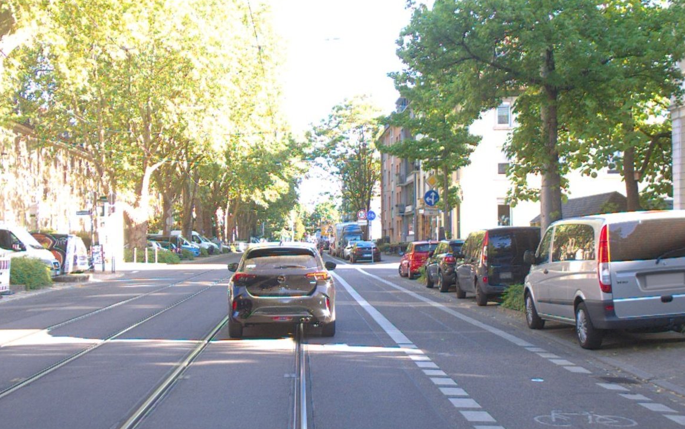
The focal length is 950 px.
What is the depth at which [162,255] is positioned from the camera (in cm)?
6264

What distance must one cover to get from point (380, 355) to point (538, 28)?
8839 millimetres

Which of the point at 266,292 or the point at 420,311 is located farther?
the point at 420,311

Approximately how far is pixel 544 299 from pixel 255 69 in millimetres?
48842

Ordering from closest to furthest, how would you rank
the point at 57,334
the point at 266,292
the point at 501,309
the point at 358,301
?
1. the point at 266,292
2. the point at 57,334
3. the point at 501,309
4. the point at 358,301

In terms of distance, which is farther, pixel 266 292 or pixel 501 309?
pixel 501 309

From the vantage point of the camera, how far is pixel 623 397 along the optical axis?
9.70m

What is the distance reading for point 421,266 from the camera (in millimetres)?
35620

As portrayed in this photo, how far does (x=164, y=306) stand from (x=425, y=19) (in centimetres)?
908

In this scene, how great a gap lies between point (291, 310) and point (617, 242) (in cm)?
479

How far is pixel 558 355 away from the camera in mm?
13154

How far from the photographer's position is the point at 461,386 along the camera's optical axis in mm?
10046

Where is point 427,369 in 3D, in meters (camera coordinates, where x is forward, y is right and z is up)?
(11.31, 1.00, -1.75)

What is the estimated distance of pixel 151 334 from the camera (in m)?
15.5

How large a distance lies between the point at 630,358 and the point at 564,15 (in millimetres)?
8392

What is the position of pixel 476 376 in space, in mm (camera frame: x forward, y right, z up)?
(10903, 1533, -1762)

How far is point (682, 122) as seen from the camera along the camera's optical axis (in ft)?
91.1

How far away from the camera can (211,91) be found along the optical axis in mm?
59590

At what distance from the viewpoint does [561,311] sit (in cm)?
1554

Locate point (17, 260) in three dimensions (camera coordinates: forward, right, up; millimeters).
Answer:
(31735, -10891, -1456)

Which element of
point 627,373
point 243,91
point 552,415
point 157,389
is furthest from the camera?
point 243,91

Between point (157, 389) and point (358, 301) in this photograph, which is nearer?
point (157, 389)

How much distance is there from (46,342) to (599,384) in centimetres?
849
